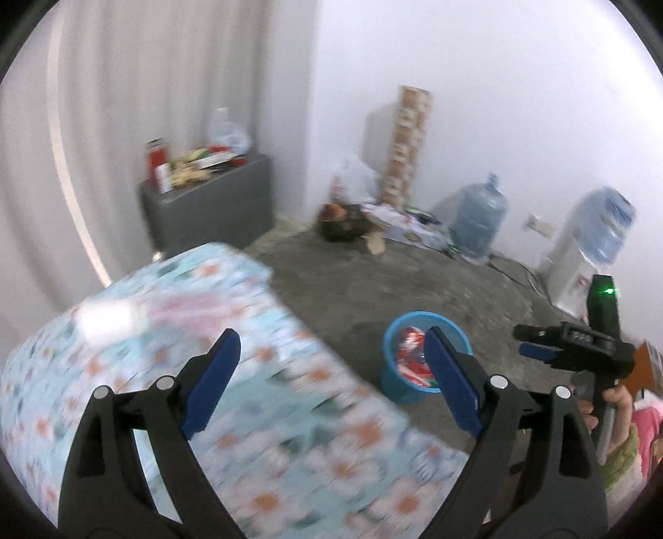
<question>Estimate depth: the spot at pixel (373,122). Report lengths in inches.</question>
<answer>54.7 in</answer>
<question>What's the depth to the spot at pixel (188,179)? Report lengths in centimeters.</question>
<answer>81.6 cm</answer>
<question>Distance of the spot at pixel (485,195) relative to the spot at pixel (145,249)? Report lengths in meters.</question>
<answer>1.626 m</answer>
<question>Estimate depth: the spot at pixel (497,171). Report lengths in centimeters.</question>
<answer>112.3 cm</answer>
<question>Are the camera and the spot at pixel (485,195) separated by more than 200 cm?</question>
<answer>no</answer>
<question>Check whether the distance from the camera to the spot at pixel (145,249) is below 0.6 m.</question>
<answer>no</answer>
